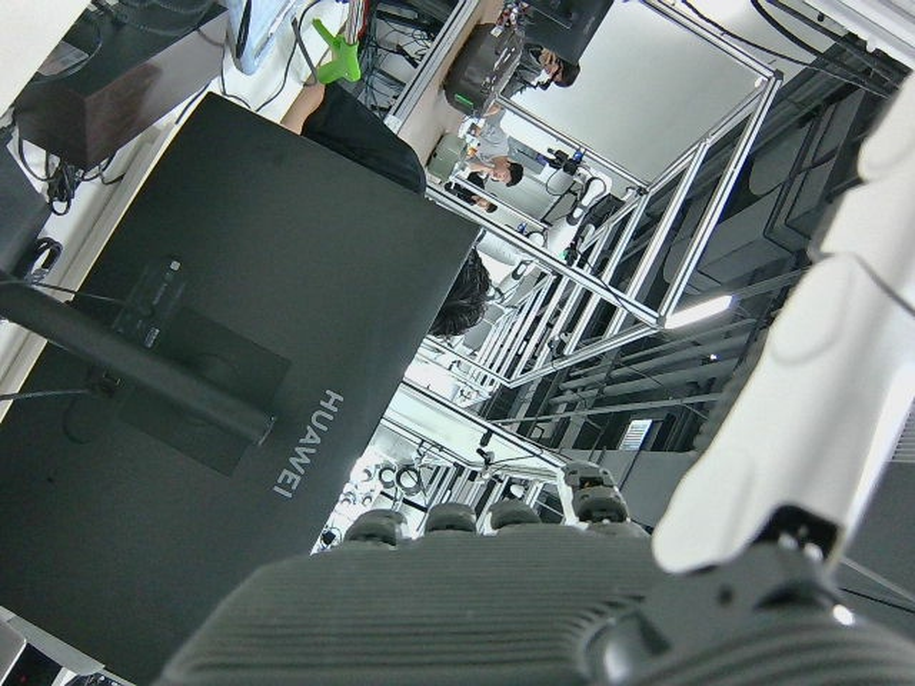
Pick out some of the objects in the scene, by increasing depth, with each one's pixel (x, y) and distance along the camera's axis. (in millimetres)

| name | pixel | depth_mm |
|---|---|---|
| dark brown box | [136, 76] | 594 |
| black Huawei monitor | [285, 273] | 642 |
| green plastic clamp | [343, 63] | 1084 |

